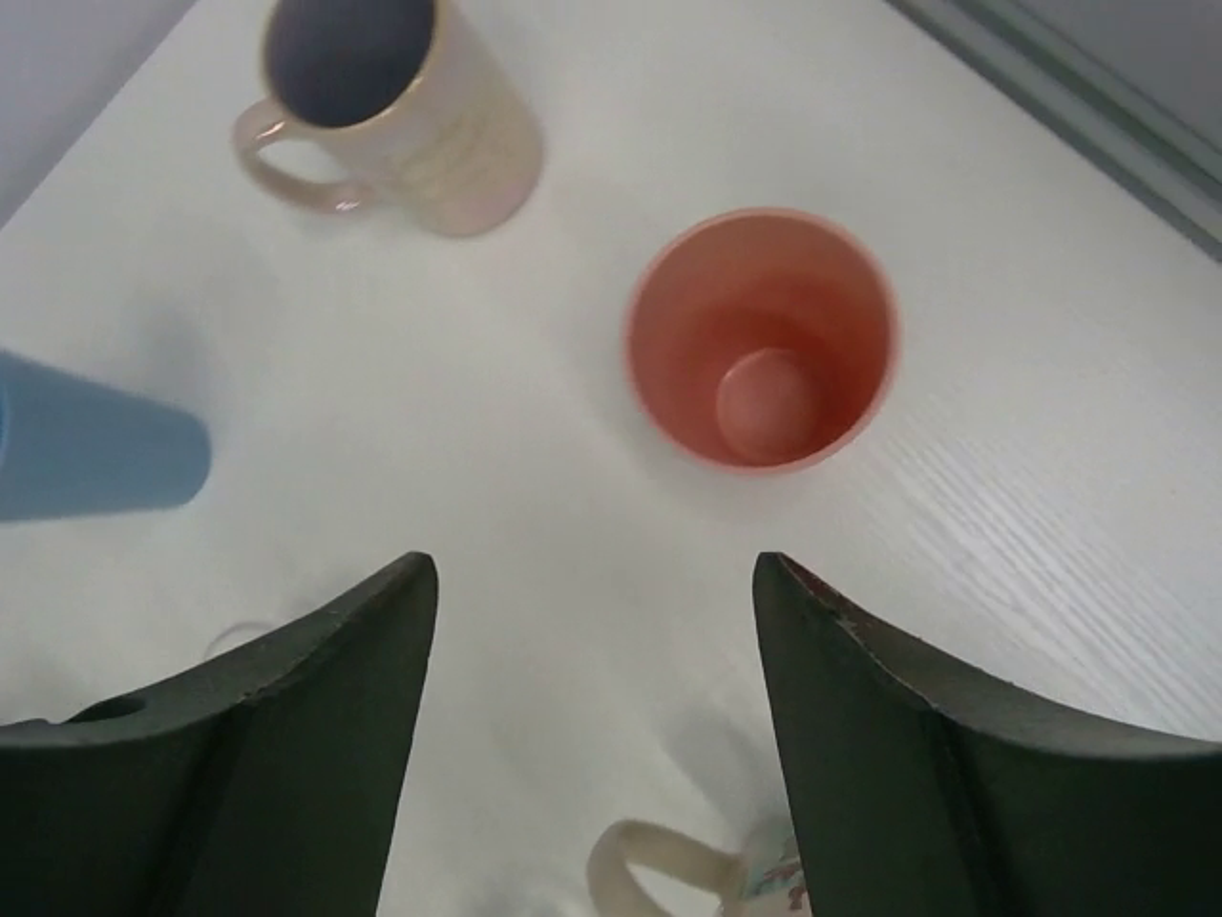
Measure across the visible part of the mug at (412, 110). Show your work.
True size ≈ 13.4 cm
Endpoints: (265, 84), (539, 134)
Size in pixels = √((539 − 265)² + (134 − 84)²) = 279 px
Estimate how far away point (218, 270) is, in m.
0.456
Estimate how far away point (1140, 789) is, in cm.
4.6
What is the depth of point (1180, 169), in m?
0.328
